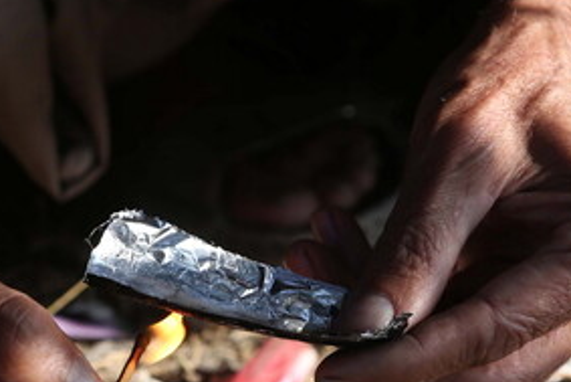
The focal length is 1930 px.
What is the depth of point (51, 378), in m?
0.523
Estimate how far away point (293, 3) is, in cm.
91.6
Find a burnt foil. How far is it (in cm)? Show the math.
Position in the image: (218, 283)
Endpoints: (93, 243), (396, 336)
Size in pixels = sqrt((396 - 93)**2 + (336 - 243)**2) = 317 px
True size ~ 9.1 cm
Depth = focal length * true size / size in pixels = 1930 * 9.1 / 317 = 55.4 cm
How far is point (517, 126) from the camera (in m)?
0.604
